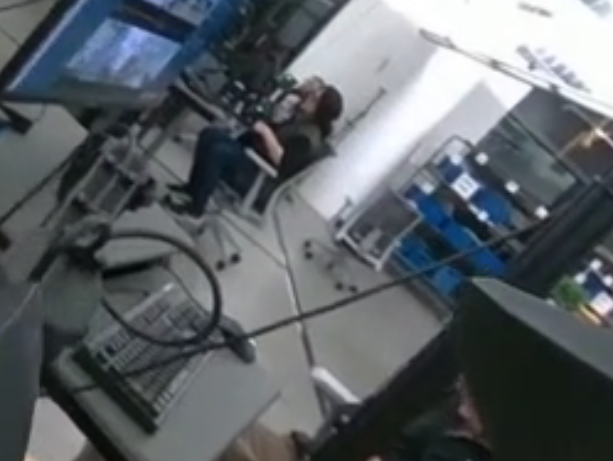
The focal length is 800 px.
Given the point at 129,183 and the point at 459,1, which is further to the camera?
the point at 459,1

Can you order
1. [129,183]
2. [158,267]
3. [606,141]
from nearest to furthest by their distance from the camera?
[129,183] < [158,267] < [606,141]

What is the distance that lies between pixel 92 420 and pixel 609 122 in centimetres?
484.2

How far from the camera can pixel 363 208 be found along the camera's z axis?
18.001ft

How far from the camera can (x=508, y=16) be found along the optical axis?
5.300 metres

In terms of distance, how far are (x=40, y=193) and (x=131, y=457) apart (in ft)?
1.552

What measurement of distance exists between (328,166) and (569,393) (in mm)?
5407

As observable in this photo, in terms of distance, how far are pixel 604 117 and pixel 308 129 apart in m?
1.857

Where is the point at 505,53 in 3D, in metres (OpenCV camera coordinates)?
(1.258, -1.150, 5.330)

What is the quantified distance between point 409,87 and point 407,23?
42.1cm

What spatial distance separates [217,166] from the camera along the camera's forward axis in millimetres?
4643

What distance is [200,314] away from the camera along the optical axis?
1.561 m

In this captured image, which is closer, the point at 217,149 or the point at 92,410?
the point at 92,410

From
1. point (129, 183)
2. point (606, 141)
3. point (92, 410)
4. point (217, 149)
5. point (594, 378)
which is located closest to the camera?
point (594, 378)

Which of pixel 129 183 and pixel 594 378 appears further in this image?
pixel 129 183

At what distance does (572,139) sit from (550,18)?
78.2cm

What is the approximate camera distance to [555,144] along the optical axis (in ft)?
17.663

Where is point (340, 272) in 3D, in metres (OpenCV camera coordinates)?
(0.202, 0.271, 5.413)

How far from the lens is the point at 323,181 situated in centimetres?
548.6

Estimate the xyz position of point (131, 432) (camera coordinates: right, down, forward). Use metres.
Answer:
(-0.243, 0.278, 1.091)

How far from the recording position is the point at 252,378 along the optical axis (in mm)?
1578

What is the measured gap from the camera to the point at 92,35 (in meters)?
1.218

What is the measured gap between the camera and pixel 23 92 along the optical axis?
1.172m
